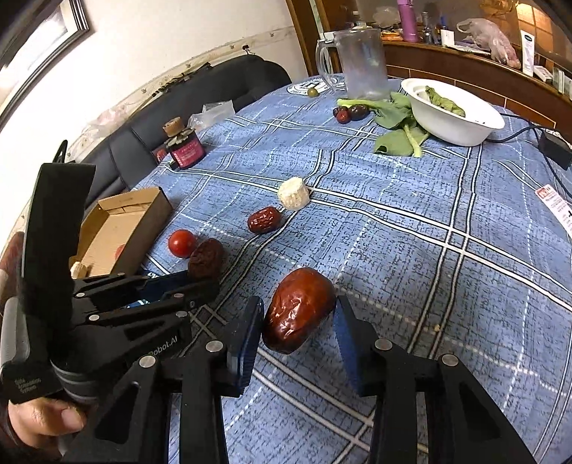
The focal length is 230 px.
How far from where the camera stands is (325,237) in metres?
0.191

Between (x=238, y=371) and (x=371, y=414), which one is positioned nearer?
(x=238, y=371)

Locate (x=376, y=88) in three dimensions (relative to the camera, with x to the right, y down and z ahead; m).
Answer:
(0.149, -0.246, 0.313)

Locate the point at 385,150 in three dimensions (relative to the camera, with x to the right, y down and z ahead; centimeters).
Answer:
(10.6, -8.9, 22.0)

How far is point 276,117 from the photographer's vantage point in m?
0.392

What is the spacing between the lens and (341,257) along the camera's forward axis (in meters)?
0.174

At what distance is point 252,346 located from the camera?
0.281 ft

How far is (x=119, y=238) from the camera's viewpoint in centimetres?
28.7

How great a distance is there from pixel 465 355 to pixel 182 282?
222 millimetres

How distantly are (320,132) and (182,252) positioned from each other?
0.250m

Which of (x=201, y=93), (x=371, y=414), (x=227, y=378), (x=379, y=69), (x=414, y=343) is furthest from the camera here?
(x=201, y=93)

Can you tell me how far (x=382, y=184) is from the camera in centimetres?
20.9

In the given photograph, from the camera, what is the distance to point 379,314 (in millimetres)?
138

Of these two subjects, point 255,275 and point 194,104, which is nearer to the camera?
point 255,275

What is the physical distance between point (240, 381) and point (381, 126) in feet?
1.121

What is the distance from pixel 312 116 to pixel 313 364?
372 mm

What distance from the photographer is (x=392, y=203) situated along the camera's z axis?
19.2 centimetres

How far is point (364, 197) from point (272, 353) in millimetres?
156

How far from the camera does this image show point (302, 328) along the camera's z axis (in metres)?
0.102

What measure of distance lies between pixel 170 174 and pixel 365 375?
43.4cm

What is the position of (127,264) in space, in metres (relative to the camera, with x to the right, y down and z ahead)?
(-0.183, 0.035, 0.219)

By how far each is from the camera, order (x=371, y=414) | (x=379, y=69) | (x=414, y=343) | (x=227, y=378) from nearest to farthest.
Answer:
(x=227, y=378), (x=371, y=414), (x=414, y=343), (x=379, y=69)

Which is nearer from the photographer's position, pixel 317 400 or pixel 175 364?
pixel 175 364
